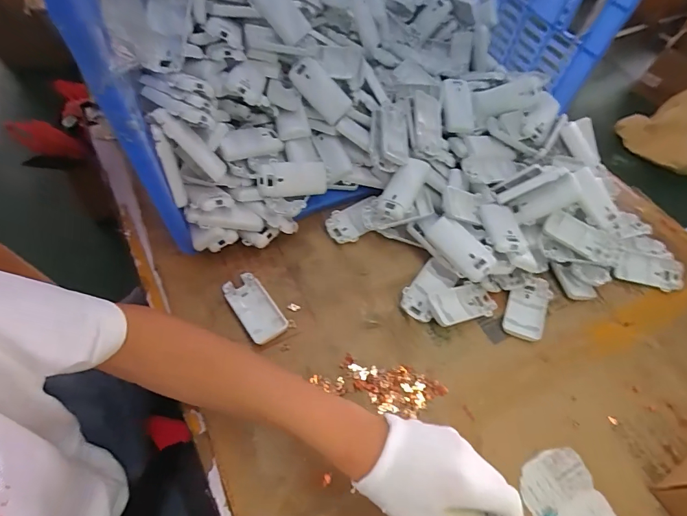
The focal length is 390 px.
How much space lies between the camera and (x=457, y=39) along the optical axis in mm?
730

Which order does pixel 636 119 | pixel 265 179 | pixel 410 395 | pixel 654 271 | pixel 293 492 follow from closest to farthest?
pixel 293 492, pixel 410 395, pixel 265 179, pixel 654 271, pixel 636 119

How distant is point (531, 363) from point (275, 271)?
34.8 cm

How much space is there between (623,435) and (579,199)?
0.290 m

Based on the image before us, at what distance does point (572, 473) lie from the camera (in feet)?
1.388

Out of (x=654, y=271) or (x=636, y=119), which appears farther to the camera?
(x=636, y=119)

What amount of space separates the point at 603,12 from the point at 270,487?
738 mm

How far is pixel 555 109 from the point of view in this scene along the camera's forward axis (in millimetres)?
622

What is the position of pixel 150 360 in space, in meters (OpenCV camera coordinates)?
(-0.170, 0.090, 0.346)

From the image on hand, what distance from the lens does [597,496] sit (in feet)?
1.352

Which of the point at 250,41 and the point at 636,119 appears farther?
the point at 636,119

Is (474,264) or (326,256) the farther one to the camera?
(326,256)

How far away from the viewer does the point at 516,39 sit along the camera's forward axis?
0.694m

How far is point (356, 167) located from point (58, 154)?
1.006 m

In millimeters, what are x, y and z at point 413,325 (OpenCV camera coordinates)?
(89, 86, 503)

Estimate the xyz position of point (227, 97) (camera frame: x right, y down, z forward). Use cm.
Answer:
(-14.6, -20.3, 49.9)

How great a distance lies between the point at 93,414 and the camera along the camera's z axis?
50.9 centimetres

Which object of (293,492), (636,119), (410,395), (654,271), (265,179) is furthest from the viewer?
(636,119)

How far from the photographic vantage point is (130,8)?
0.453m

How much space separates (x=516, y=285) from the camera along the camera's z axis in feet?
1.730

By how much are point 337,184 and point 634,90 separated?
2085 mm

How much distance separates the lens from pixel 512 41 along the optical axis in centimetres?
69.9

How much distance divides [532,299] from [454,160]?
0.230 metres
